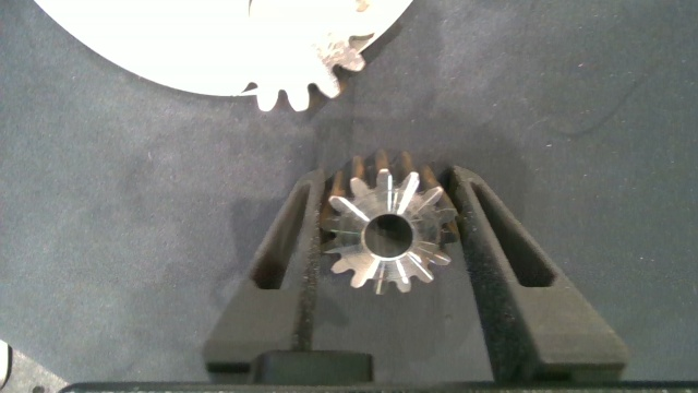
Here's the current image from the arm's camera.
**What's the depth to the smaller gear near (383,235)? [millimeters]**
108 mm

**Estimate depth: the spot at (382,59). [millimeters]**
112 mm

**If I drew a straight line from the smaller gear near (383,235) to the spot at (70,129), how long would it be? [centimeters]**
11 cm

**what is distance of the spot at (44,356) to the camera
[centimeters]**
16 cm

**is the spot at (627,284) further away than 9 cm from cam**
yes

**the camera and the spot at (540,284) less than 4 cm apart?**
no

